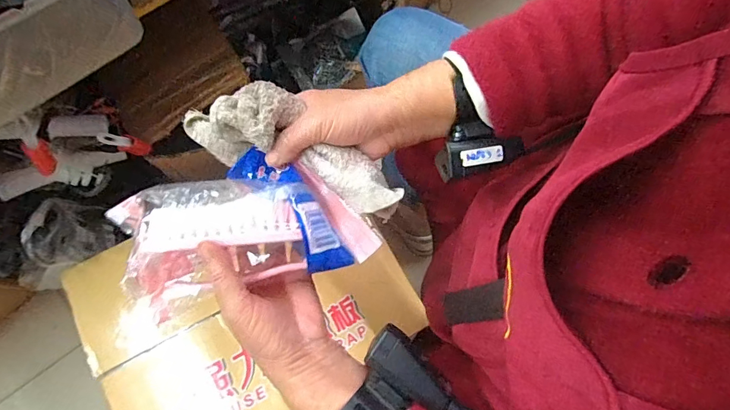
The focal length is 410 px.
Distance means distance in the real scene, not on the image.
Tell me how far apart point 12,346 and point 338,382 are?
2.642 feet

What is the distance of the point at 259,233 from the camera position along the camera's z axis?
12.23 inches

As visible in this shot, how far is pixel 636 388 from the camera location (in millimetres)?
184

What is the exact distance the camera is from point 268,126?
320mm

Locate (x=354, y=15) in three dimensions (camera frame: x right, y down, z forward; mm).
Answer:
(-21, -356, 772)

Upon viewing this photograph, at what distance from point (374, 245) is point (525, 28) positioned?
0.205m

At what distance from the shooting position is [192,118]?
0.341 meters

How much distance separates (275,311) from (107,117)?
16.09 inches

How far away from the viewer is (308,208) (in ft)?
1.075

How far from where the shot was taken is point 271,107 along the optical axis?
32.0 cm

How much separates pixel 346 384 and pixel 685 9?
32.3 cm

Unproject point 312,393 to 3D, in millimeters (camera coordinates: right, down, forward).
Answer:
(-38, 136, 298)

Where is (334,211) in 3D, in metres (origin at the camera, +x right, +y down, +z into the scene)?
(-0.026, 0.005, 0.355)

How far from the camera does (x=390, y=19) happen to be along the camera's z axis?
0.497 metres

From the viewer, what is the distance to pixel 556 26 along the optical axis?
1.000 feet

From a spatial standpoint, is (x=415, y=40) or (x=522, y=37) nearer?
(x=522, y=37)

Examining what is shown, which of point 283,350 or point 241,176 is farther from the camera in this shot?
point 241,176

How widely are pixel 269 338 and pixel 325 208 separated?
11.6 cm

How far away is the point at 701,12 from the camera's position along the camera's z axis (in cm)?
22.8

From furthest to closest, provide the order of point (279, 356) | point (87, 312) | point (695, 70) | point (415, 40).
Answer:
point (87, 312)
point (415, 40)
point (279, 356)
point (695, 70)

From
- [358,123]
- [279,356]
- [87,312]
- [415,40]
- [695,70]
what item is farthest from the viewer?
[87,312]

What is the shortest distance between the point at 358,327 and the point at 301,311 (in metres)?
0.235

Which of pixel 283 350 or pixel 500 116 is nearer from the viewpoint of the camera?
pixel 283 350
